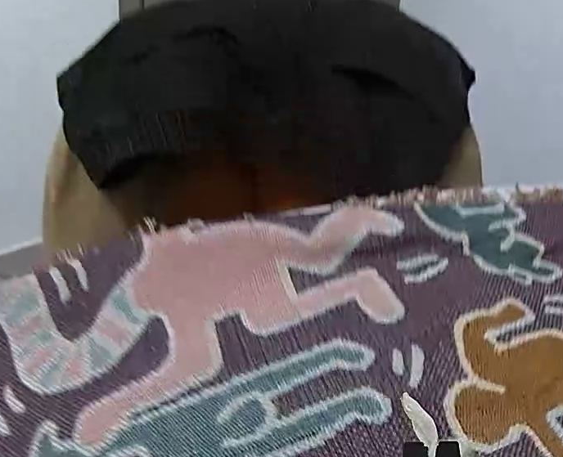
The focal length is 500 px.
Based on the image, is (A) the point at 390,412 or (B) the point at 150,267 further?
(B) the point at 150,267

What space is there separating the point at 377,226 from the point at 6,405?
30.5 centimetres

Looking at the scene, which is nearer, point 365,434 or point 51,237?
point 365,434

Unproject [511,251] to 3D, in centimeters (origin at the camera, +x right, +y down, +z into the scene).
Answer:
(19.0, 1.6, 39.1)

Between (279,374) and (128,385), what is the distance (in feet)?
0.32

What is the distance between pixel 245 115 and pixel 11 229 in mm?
1380

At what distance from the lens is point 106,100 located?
49.5cm

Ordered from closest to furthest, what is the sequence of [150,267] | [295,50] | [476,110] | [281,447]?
[281,447]
[150,267]
[295,50]
[476,110]

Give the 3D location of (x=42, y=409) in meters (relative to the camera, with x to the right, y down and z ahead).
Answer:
(-0.158, 0.102, 0.280)

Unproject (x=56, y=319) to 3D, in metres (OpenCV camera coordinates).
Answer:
(-0.166, 0.056, 0.338)

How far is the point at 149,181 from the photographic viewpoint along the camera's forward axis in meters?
0.52

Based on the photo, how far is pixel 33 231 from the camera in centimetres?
162.2

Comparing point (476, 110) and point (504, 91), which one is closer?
point (504, 91)

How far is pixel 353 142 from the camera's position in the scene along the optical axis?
20.87 inches

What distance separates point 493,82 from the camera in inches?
46.60

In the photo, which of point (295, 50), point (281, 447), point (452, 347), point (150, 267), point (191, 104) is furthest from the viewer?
point (295, 50)

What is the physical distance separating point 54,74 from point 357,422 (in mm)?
1475

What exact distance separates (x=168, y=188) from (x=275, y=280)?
22.8 cm

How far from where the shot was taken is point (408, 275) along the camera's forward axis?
36.9 centimetres

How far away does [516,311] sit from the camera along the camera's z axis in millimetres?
332

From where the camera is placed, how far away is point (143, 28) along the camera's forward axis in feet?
1.78

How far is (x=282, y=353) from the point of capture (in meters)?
0.31
